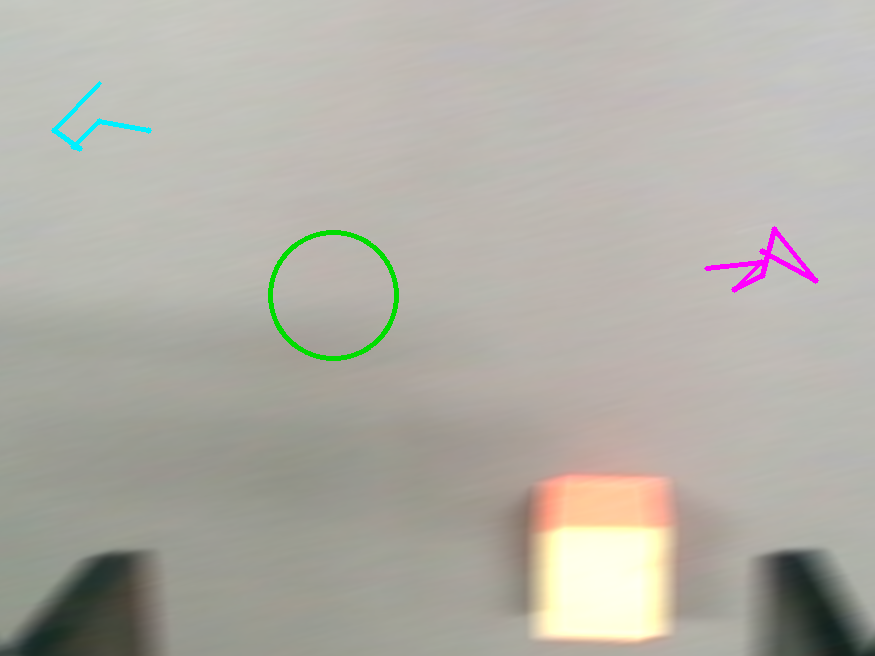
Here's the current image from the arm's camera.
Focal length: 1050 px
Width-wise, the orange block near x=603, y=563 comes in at 2.4 in.
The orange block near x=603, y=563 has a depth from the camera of 21.4 in.
